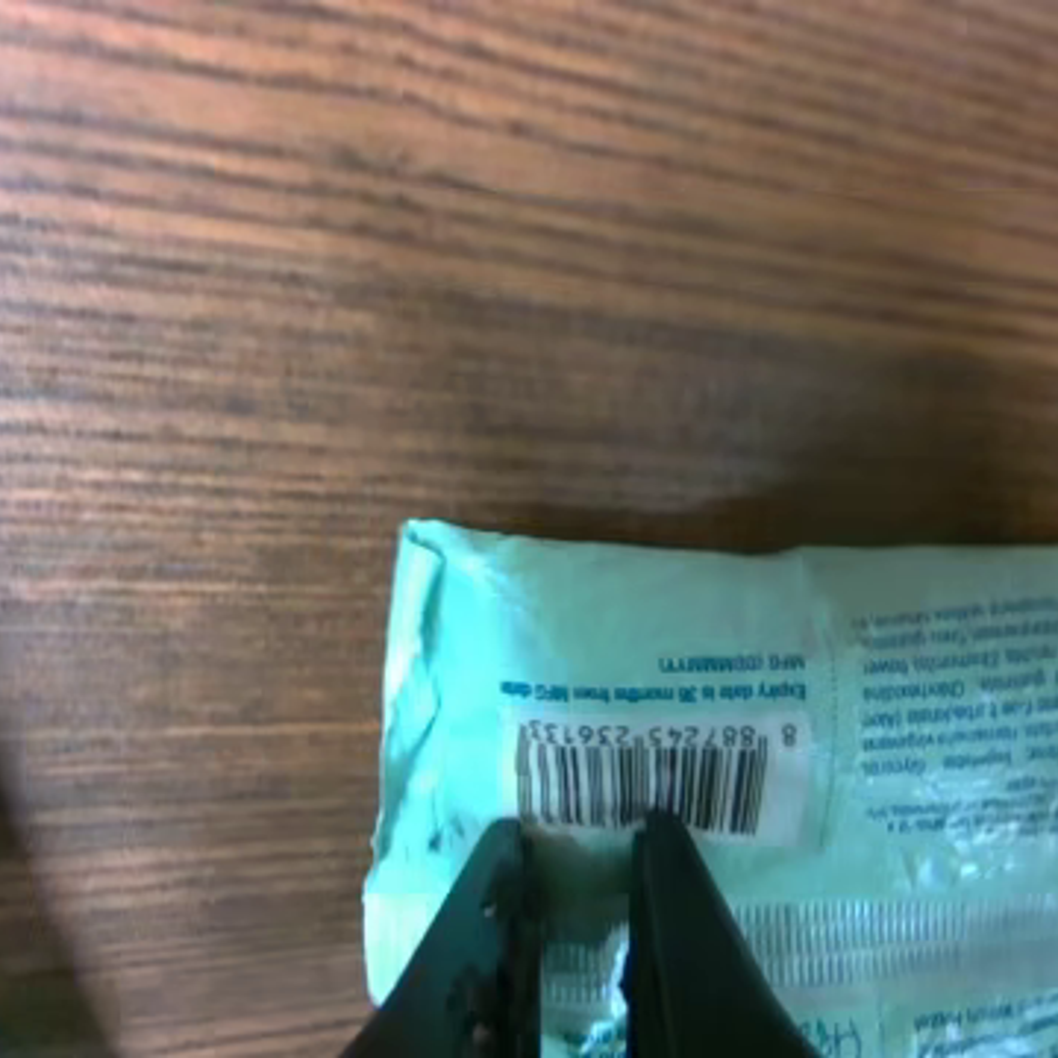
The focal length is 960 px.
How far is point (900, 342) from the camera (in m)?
0.11
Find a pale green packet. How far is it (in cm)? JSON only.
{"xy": [959, 736], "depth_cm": 9.7}
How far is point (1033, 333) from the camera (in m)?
0.12
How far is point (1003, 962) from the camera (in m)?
0.10
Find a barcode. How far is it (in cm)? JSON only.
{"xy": [586, 783], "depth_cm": 9.0}
